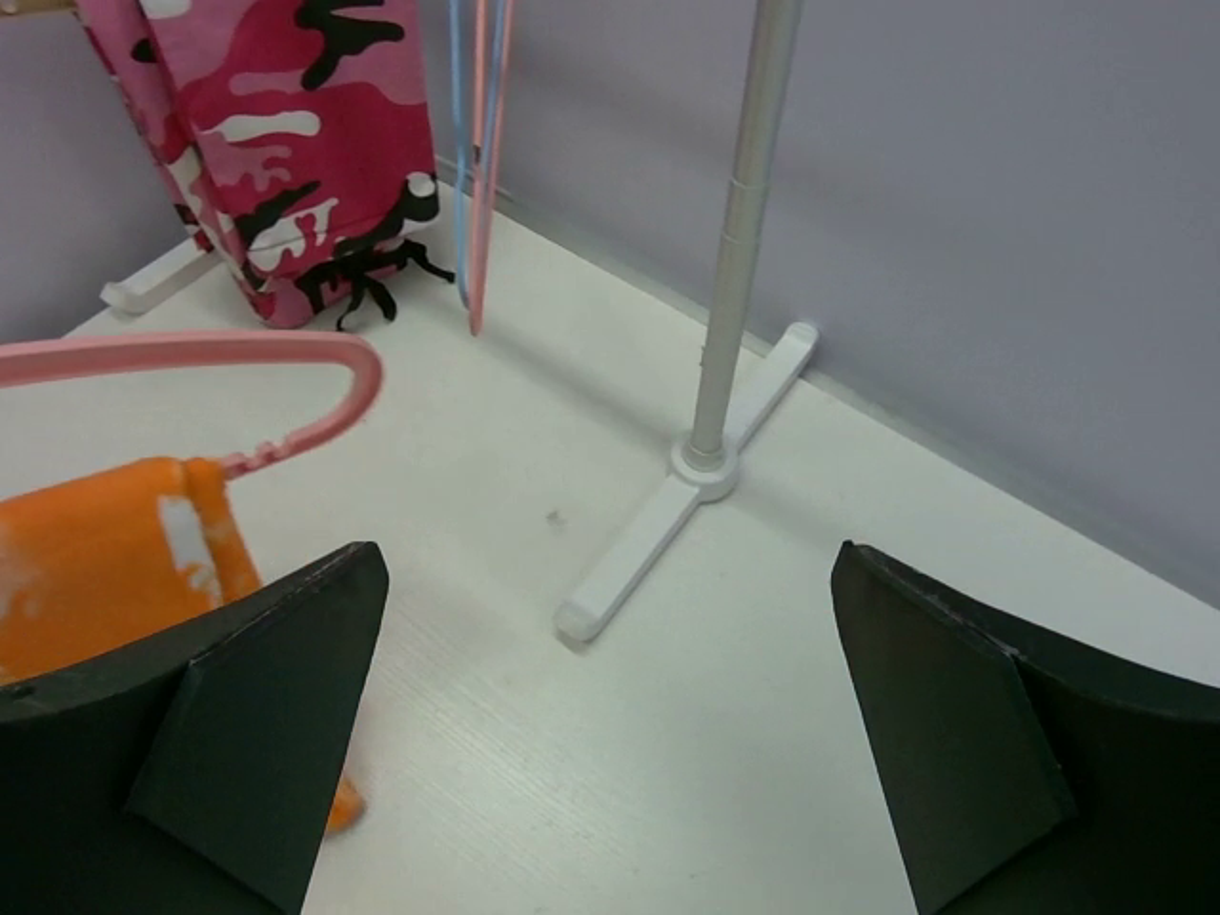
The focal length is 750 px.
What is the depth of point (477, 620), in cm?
55.8
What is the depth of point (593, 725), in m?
0.520
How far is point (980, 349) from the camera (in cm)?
59.8
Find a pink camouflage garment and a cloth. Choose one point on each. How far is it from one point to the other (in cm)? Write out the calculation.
Pink camouflage garment: at (277, 109), depth ≈ 56.1 cm
Cloth: at (117, 553), depth ≈ 33.5 cm
Offset across the image ≈ 30.6 cm
Depth offset = 56.1 - 33.5 = 22.6 cm
Distance = √(offset across the image² + depth offset²) = √(30.6² + 22.6²) = 38.0 cm
